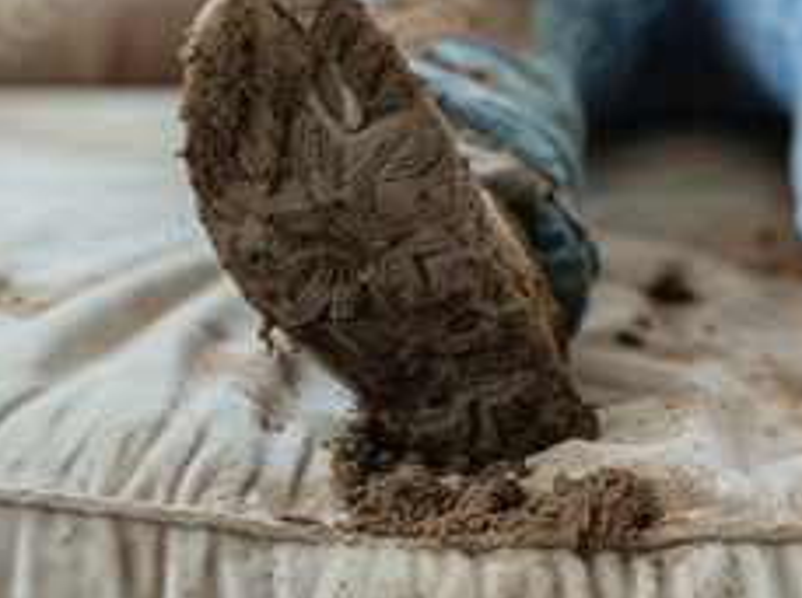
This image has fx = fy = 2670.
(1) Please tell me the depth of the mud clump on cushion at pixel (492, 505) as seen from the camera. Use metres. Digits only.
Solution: 1.26
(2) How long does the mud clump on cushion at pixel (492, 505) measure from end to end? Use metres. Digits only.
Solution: 0.15
